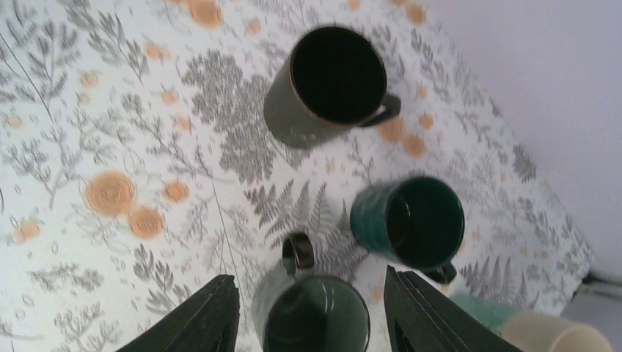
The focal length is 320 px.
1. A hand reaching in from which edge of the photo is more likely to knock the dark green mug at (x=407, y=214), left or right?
Right
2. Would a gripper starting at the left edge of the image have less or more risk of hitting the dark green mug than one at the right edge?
Less
